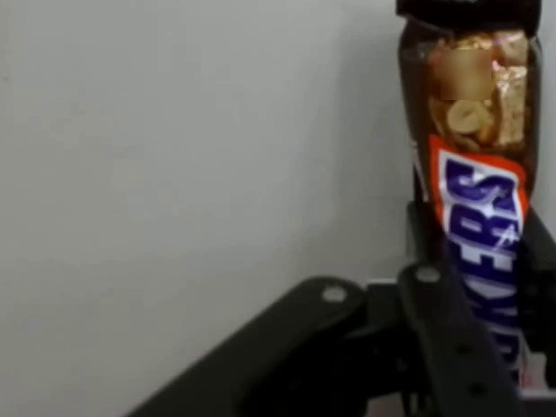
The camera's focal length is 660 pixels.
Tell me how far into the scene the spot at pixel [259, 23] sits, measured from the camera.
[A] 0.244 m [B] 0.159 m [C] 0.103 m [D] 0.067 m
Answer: [B] 0.159 m
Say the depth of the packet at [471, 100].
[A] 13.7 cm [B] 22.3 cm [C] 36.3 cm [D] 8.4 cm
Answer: [A] 13.7 cm
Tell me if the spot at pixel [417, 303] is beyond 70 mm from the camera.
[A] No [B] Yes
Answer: [B] Yes
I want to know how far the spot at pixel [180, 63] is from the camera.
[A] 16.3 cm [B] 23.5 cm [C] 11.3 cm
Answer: [A] 16.3 cm
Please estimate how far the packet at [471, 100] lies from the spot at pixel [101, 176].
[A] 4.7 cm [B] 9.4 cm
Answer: [B] 9.4 cm
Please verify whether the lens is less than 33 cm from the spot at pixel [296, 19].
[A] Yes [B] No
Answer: [A] Yes
